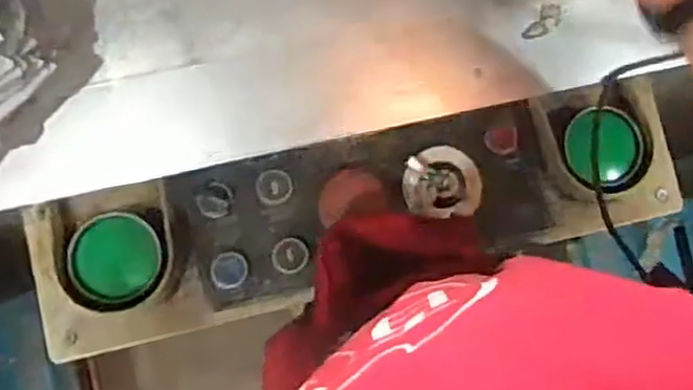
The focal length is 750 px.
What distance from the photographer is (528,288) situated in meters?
0.32

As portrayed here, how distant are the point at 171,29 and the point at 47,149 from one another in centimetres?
12.2

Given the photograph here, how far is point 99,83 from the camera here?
22.14 inches

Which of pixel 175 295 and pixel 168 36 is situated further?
pixel 175 295

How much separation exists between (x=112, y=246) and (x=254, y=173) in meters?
0.13

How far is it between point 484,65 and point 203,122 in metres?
0.22

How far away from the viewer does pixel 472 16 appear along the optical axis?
22.58 inches

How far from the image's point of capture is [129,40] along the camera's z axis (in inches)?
21.94

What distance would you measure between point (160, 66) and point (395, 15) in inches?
7.03

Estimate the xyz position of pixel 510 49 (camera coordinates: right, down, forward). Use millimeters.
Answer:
(130, -114, 576)

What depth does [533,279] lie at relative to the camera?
330 millimetres

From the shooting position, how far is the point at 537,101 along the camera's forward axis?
0.64 meters

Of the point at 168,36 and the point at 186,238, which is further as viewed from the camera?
the point at 186,238

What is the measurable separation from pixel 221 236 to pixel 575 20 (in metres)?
0.33

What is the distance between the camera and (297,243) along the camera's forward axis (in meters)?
0.63

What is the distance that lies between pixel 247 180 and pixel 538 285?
0.36 metres

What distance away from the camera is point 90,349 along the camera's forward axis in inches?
24.76

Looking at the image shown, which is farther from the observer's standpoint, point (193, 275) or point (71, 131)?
point (193, 275)

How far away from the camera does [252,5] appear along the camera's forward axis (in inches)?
22.48

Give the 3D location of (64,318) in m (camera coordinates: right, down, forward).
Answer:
(-0.221, 0.098, 0.628)

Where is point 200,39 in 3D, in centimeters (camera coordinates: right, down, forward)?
(-10.4, -11.4, 56.2)
